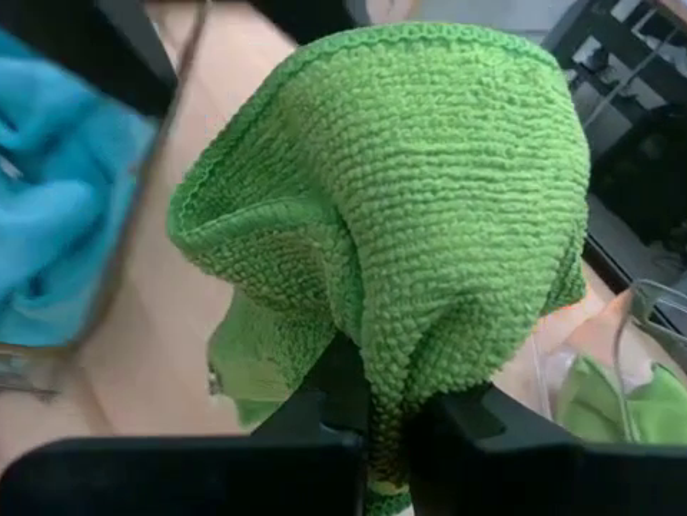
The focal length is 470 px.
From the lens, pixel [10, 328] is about 0.234 m away.
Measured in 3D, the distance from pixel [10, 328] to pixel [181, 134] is 0.221 m.
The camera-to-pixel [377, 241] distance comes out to 0.079 m.
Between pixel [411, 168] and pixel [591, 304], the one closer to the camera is pixel [411, 168].
